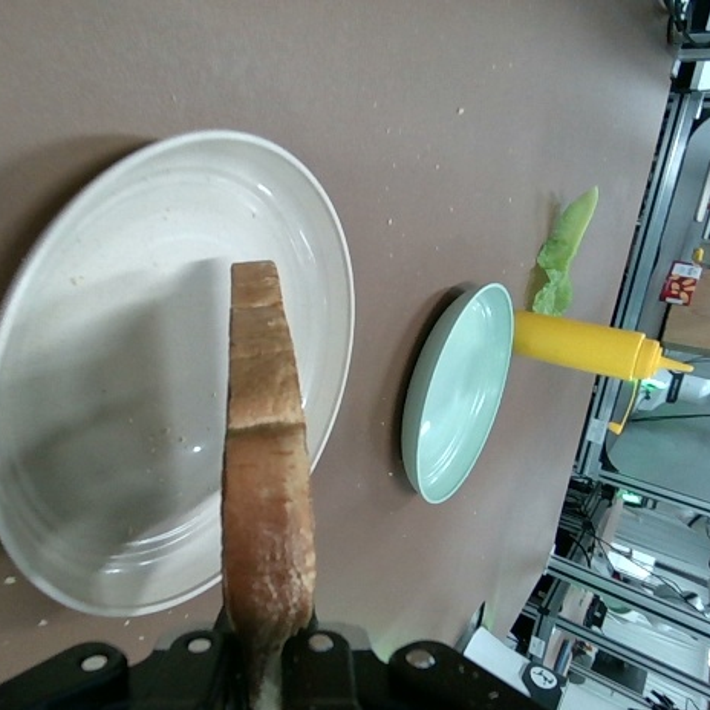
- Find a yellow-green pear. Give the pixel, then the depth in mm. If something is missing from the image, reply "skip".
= skip
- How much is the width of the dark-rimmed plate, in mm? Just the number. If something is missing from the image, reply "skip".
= skip
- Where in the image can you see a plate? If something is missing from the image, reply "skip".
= column 107, row 384
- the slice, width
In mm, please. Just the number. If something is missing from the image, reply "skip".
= 17
